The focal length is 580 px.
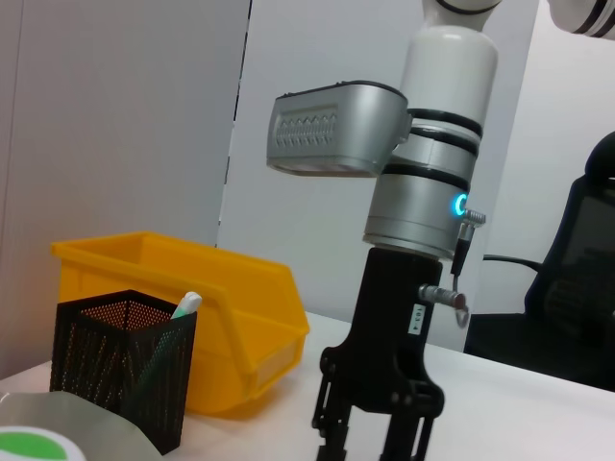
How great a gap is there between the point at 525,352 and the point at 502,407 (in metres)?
1.31

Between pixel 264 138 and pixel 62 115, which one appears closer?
pixel 62 115

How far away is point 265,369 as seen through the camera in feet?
1.68

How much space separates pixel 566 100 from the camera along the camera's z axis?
2371 millimetres

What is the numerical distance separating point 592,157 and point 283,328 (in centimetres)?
195.4

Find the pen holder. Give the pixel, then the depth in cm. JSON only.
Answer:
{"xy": [120, 369], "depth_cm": 39.0}

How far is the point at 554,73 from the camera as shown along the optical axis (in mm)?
2374

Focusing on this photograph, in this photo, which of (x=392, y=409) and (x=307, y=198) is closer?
(x=392, y=409)

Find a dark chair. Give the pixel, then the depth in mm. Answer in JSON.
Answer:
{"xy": [577, 289], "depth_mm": 2139}

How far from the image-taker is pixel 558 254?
2.20 metres

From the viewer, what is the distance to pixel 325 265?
889 mm

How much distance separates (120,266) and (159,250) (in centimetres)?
13.5

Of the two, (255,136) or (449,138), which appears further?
(255,136)

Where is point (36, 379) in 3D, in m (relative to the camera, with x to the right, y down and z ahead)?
(-0.237, 0.132, 0.530)

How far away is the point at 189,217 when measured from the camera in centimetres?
83.0

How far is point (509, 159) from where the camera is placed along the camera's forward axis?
97.02 inches

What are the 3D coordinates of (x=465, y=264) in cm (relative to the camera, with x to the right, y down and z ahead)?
(23.5, 4.6, 83.8)

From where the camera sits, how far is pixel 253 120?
0.89m

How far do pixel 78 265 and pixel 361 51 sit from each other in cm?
51.1
